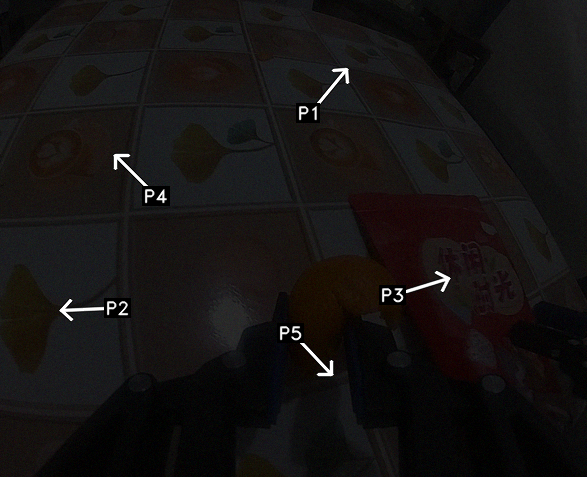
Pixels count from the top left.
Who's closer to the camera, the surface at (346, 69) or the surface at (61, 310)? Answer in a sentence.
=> Weighing the surface at (346, 69) against the surface at (61, 310) for camera distance, the nearer is the surface at (61, 310).
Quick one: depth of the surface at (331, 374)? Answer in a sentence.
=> The surface at (331, 374) appears at a camera distance of 13.4 cm.
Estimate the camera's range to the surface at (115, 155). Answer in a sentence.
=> The surface at (115, 155) is at a depth of 16.3 cm.
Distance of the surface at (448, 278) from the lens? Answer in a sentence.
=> The surface at (448, 278) is at a depth of 16.9 cm.
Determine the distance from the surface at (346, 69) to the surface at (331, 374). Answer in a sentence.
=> As the crow flies, the surface at (346, 69) to the surface at (331, 374) is 30.7 cm.
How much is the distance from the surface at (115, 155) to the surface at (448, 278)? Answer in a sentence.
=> A straight line from the surface at (115, 155) to the surface at (448, 278) would be 21.5 cm long.
